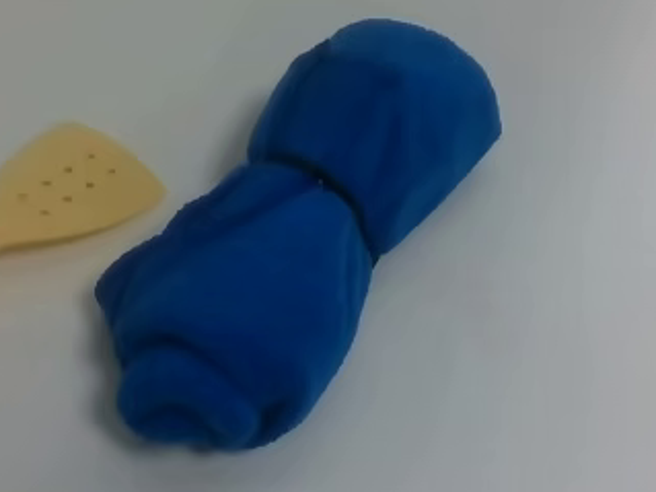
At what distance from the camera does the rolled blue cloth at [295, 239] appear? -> 369 mm
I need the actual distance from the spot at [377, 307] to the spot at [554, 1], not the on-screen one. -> 166 mm
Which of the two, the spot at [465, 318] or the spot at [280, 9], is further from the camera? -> the spot at [280, 9]
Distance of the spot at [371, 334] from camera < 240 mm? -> no
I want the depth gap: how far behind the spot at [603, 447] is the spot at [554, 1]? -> 106 mm
